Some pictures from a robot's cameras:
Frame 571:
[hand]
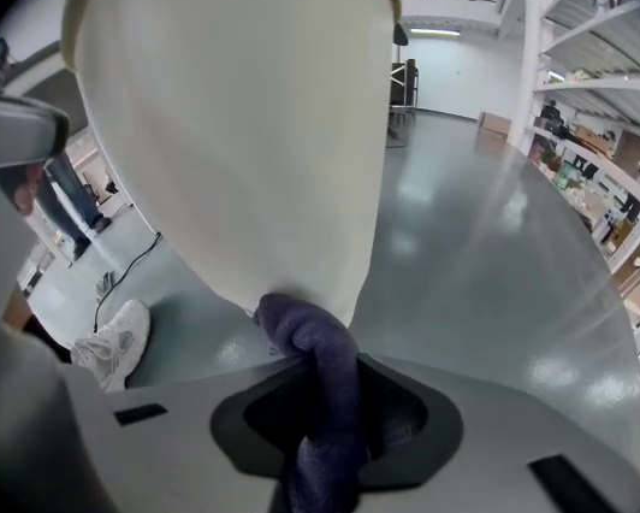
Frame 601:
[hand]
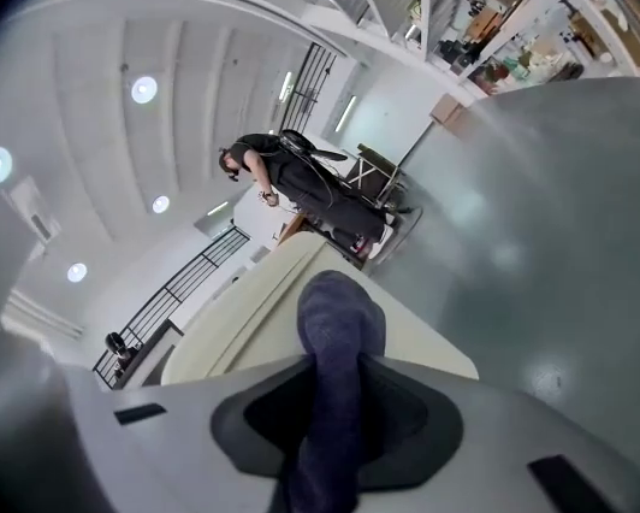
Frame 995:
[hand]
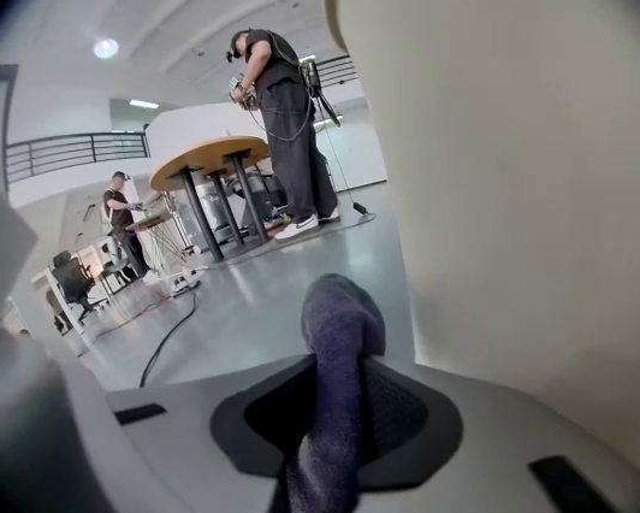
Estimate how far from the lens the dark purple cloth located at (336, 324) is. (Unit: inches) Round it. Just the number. 4
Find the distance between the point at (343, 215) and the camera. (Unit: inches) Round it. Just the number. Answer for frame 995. 57
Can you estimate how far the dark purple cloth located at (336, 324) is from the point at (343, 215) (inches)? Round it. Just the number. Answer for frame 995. 55
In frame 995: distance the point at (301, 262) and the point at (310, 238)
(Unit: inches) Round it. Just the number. 14
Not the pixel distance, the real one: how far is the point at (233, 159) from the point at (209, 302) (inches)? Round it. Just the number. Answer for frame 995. 45
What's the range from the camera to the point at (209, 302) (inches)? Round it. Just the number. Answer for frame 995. 25
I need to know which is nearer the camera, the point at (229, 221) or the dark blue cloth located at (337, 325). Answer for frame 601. dark blue cloth located at (337, 325)
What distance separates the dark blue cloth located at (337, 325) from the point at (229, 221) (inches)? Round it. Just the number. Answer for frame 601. 304
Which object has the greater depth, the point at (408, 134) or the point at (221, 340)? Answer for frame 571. point at (408, 134)
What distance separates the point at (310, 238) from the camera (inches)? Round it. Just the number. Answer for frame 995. 41
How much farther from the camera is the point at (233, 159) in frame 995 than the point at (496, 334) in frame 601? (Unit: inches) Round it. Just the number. 40
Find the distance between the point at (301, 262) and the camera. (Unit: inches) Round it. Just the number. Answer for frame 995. 29
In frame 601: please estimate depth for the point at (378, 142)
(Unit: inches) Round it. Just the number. 186
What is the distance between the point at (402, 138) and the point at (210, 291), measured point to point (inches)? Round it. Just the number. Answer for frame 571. 60
